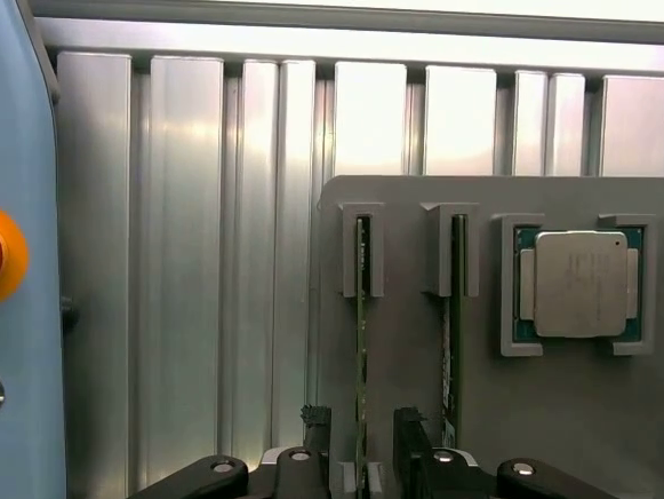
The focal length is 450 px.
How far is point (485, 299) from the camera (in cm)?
19.2
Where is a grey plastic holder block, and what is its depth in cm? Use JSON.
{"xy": [440, 214], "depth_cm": 17.0}
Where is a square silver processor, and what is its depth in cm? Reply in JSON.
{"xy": [580, 275], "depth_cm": 18.0}
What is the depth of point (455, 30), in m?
0.199
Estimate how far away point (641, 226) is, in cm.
18.3
